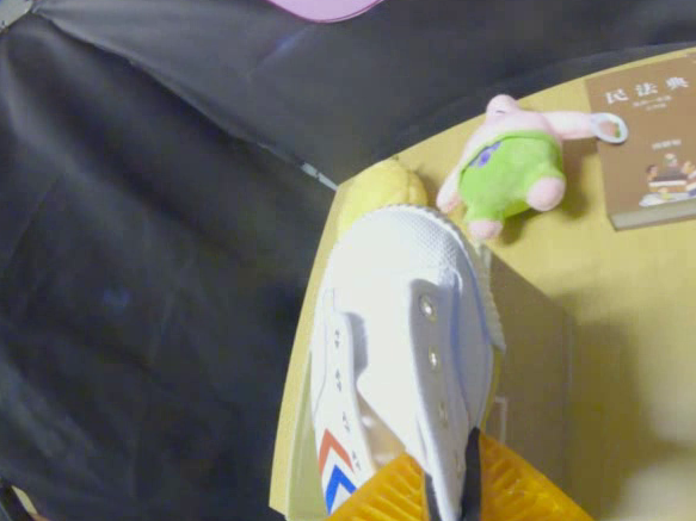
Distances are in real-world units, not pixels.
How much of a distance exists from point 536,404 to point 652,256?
21.0 centimetres

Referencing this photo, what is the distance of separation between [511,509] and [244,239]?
0.87 metres

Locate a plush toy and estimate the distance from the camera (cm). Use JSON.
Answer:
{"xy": [513, 167], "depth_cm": 37.1}

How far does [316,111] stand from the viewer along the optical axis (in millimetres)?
827

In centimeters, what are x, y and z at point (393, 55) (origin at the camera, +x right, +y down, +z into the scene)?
(5.6, -45.5, 66.1)

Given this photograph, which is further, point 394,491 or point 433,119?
point 433,119

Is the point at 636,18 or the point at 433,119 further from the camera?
the point at 433,119

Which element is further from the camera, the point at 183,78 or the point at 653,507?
the point at 183,78

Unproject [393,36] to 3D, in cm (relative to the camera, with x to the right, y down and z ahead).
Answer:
(4.9, -48.4, 62.4)

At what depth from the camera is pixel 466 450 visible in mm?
110

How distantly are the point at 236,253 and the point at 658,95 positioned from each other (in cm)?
84.7

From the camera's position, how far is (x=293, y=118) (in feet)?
2.82

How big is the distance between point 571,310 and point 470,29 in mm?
587

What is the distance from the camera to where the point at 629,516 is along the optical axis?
0.645ft

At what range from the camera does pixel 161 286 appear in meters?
0.75

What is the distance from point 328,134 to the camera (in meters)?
0.88

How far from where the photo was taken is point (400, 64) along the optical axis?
678 millimetres

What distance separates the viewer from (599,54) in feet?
1.68
